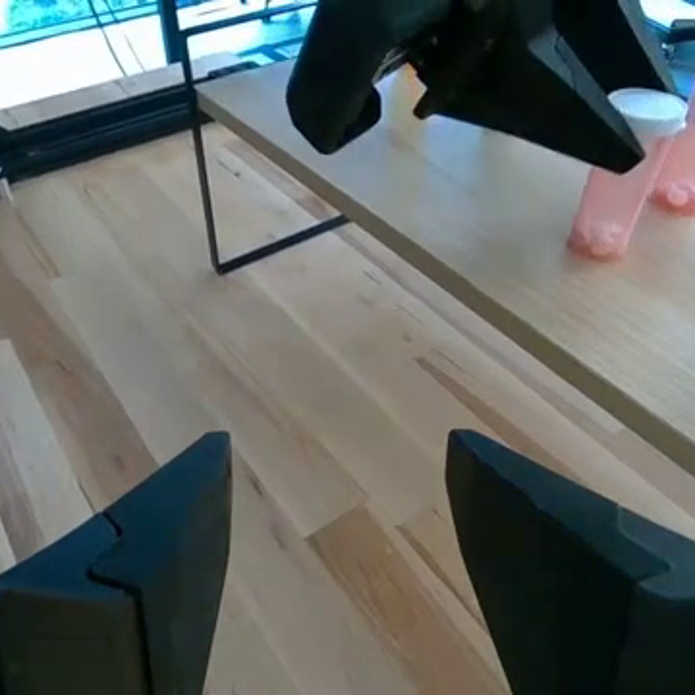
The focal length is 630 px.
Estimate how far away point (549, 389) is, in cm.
40.1
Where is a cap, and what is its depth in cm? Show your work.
Position in the image: (653, 109)
Opposite edges: (622, 114), (686, 114)
Size in pixels = 686 - 622 = 64 px
True size ≈ 2.3 cm
Distance = focal length · true size / size in pixels = 630 · 2.3 / 64 = 22.6 cm
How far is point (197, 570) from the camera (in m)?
0.079
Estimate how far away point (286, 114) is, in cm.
36.1
